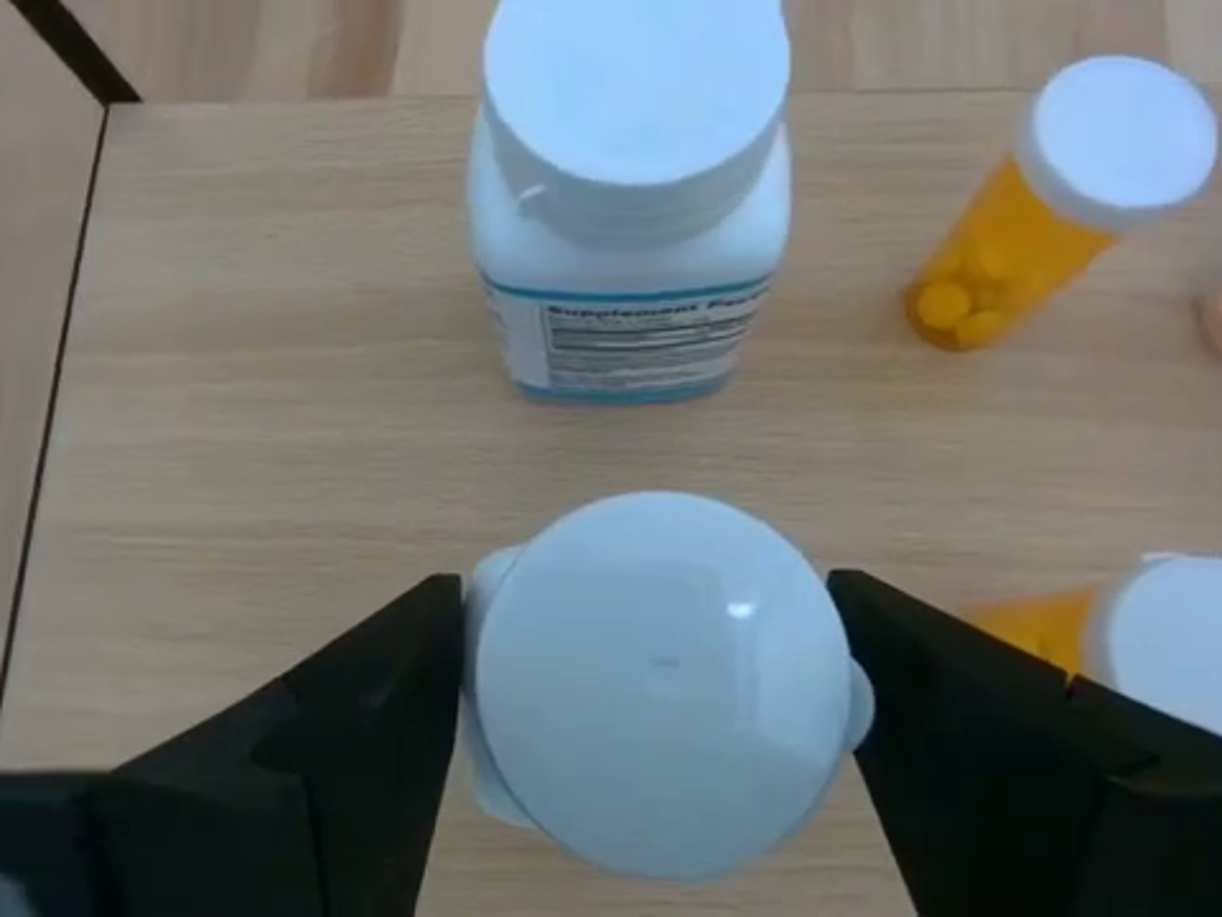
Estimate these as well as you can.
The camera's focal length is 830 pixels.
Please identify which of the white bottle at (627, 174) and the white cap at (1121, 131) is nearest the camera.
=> white bottle
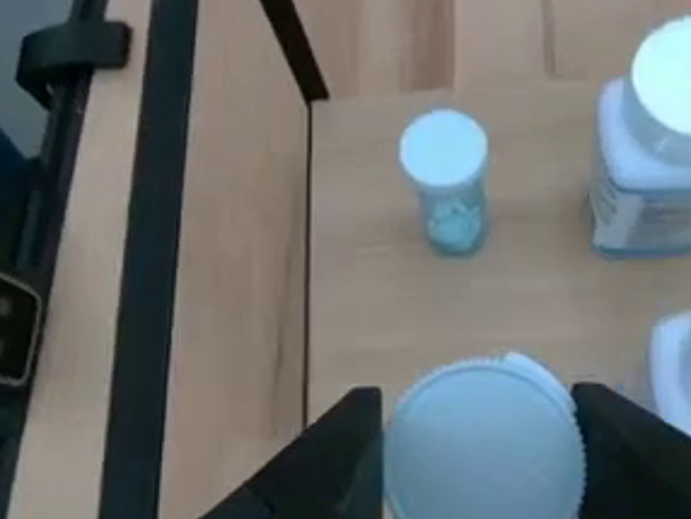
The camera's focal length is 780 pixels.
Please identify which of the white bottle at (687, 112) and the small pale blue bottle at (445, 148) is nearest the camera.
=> white bottle
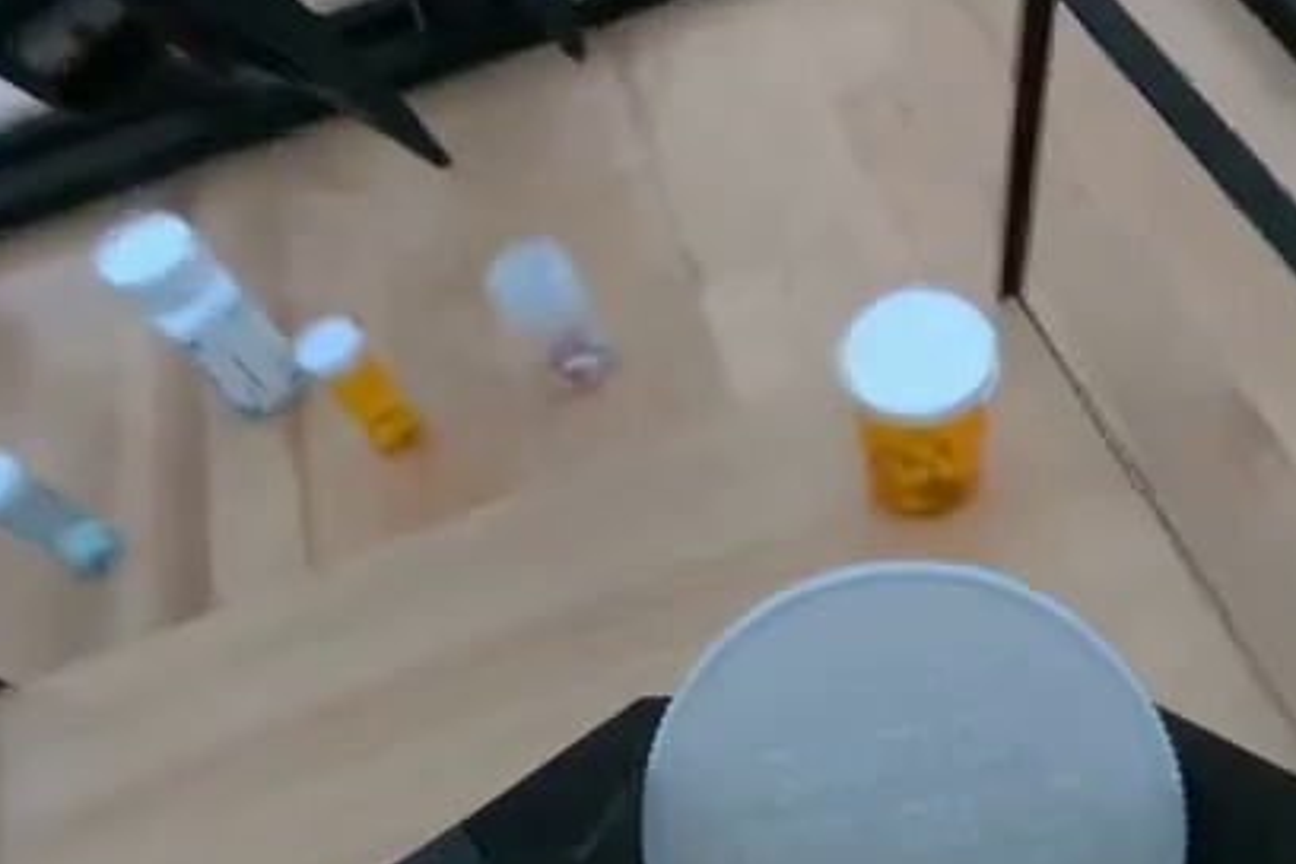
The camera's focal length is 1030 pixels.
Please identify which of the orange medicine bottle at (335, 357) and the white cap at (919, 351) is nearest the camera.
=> white cap
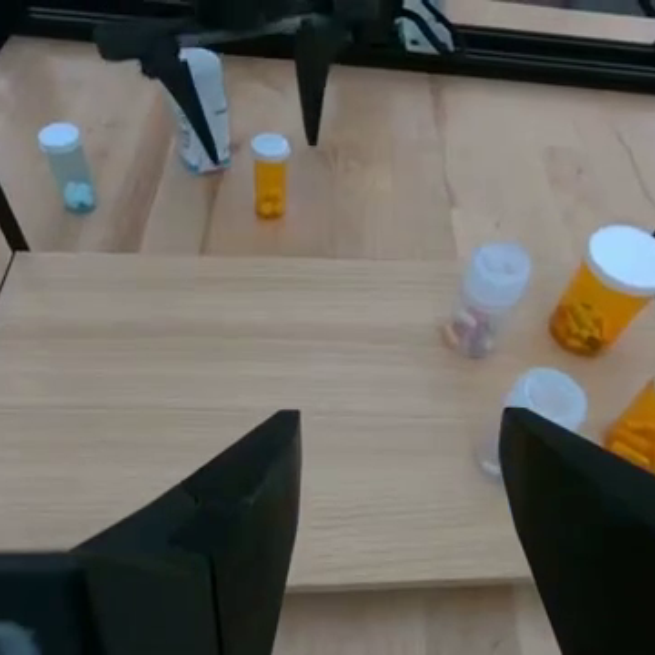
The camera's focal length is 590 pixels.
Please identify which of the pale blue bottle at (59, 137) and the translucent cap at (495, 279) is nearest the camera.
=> translucent cap
